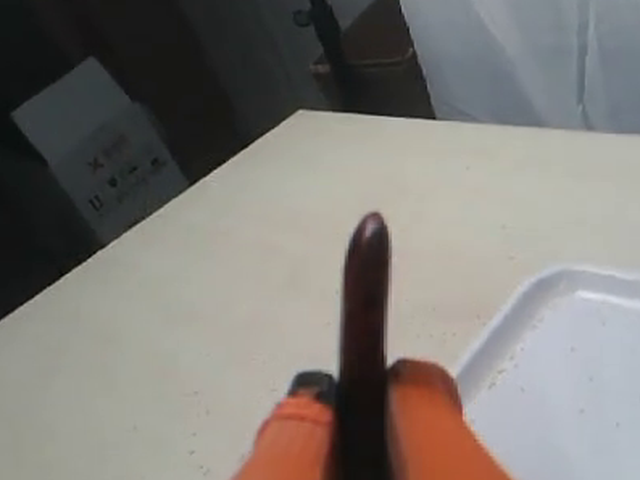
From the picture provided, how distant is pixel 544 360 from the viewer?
41.4 cm

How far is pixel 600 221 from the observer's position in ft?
1.63

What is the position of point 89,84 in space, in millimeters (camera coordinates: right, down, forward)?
(-411, -278, 1436)

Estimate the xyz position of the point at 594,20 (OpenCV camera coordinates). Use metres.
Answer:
(0.243, -0.195, 0.691)

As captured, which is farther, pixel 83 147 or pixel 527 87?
pixel 83 147

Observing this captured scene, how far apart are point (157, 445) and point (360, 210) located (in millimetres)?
242

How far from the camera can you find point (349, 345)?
4.26 inches

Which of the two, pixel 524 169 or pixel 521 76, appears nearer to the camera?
pixel 524 169

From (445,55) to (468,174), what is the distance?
25.9 cm

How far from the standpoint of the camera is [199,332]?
22.33 inches

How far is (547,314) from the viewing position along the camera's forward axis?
0.44 m

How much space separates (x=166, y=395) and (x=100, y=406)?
2.00 inches

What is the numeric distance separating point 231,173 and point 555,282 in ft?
1.35

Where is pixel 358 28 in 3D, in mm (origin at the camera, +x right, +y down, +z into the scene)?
(50, -274, 1016)

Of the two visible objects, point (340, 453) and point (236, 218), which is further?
point (236, 218)

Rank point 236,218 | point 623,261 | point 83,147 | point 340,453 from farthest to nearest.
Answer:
point 83,147 > point 236,218 > point 623,261 > point 340,453

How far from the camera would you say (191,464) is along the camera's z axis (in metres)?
0.45

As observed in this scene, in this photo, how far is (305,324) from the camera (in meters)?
0.53

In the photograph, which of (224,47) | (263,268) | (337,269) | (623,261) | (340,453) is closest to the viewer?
(340,453)

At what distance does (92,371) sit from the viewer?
0.58 m

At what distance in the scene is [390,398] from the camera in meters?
0.10

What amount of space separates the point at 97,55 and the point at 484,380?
1371 mm

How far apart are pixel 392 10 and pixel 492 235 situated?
57.7cm
